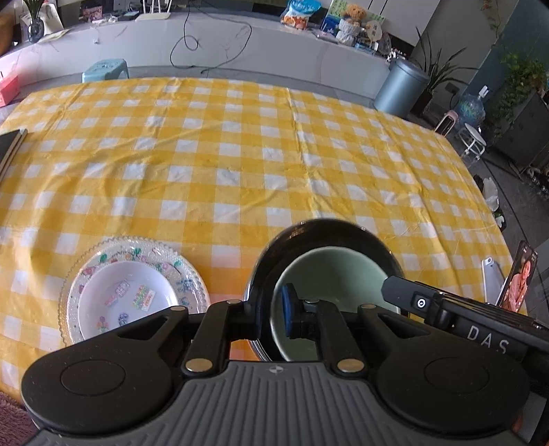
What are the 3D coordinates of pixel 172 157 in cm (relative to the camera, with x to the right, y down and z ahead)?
(-13.7, -8.9, 32.1)

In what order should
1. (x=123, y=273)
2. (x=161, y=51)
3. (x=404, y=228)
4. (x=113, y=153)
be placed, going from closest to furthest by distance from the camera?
(x=123, y=273), (x=113, y=153), (x=404, y=228), (x=161, y=51)

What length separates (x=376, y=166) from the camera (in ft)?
1.386

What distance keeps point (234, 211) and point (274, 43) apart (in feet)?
4.394

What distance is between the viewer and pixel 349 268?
0.177 meters

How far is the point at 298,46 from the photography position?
1227 mm

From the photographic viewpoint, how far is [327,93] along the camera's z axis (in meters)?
1.407

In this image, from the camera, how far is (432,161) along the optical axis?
50.9 cm

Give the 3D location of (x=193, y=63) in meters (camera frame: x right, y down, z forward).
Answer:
(-0.464, -0.917, 1.220)

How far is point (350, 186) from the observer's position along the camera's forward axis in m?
0.374

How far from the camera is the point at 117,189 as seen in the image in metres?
0.274

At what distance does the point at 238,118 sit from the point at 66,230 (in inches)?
12.09

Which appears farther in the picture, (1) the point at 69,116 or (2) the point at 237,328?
(1) the point at 69,116

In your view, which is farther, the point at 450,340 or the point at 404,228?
the point at 404,228

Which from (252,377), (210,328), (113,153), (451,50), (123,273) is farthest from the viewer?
(451,50)

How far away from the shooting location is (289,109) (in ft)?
1.474

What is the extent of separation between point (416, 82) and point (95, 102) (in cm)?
157.1

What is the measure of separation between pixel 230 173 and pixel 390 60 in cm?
164.0

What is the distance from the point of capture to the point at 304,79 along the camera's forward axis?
1416 mm

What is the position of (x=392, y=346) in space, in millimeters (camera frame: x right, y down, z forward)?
(35, 36, 64)

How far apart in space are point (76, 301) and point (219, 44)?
1451 mm

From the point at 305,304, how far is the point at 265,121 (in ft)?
1.209
